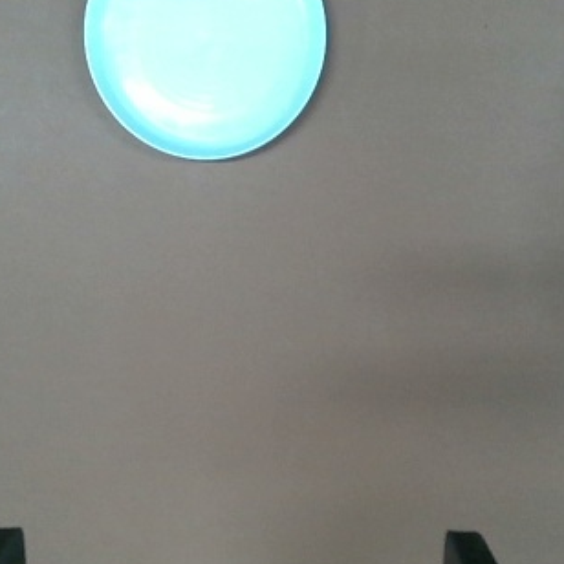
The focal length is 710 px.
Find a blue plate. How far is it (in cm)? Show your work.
Location: (206, 15)
Edge pixels: (85, 33), (325, 33)
Size in pixels = 325 − 85 = 240 px
Actual size ≈ 18.5 cm
Distance = focal length × actual size ÷ size in pixels = 710 × 18.5 ÷ 240 = 54.7 cm
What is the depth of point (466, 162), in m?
0.571
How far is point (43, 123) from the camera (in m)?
0.571
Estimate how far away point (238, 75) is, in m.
0.558
